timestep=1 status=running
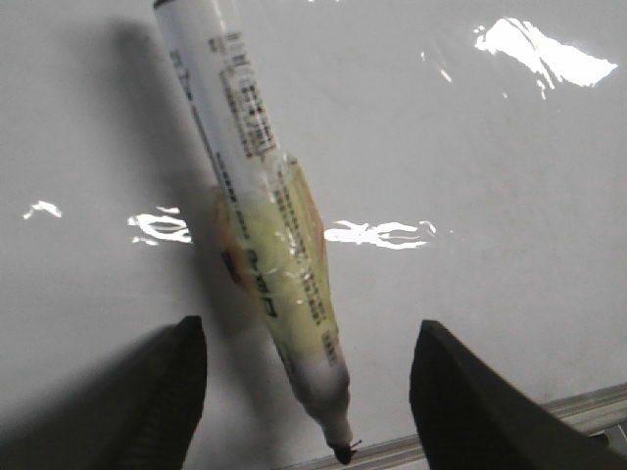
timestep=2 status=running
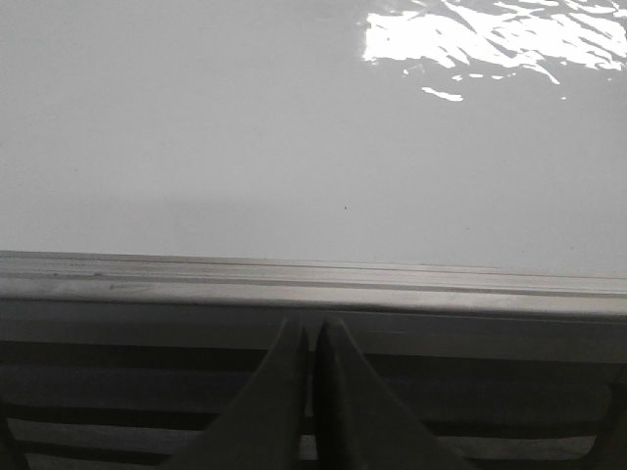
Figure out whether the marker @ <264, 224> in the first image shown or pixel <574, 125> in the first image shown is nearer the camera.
the marker @ <264, 224> in the first image shown
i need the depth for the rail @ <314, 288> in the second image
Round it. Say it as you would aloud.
eight inches
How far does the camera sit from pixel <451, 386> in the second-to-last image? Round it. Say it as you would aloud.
four inches
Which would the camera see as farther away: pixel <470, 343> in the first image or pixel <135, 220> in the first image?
pixel <470, 343> in the first image
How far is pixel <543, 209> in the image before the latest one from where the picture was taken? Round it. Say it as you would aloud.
eight inches
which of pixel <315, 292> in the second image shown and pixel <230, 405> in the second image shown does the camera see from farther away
pixel <315, 292> in the second image shown
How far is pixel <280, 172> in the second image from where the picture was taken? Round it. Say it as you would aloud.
eight inches
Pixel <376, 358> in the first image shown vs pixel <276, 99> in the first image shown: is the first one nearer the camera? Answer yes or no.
no
